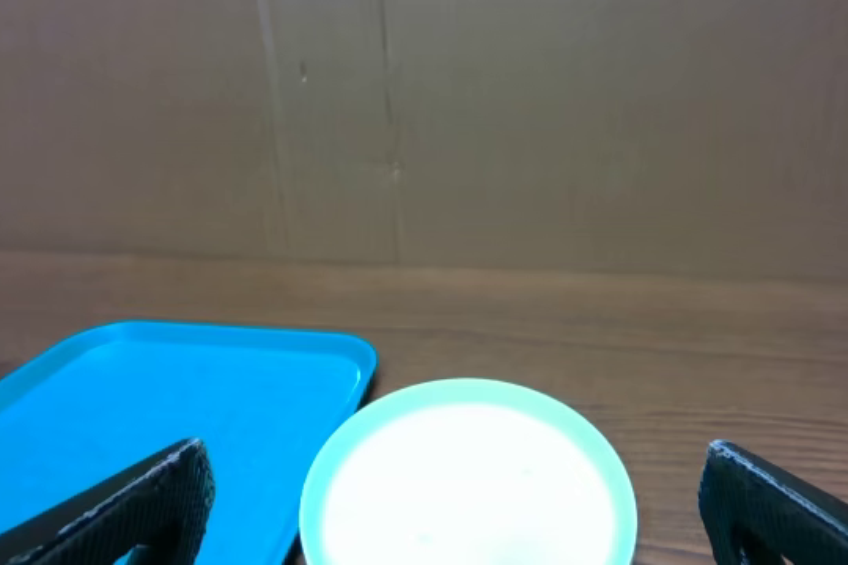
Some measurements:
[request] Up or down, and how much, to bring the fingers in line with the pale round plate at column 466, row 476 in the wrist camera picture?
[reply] The pale round plate at column 466, row 476 is 17.3 centimetres down.
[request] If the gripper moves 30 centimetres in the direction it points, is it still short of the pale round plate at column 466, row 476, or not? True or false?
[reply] false
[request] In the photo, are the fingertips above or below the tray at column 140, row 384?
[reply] The fingertips appear below the tray at column 140, row 384 in the photo.
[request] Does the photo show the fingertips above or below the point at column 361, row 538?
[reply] In the photo, the fingertips are above the point at column 361, row 538.
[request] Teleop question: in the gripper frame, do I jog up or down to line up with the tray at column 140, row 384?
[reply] It's down.
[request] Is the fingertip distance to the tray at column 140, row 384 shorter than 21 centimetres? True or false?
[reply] false
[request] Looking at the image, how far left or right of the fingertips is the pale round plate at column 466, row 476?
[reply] That's 0.7 centimetres right.
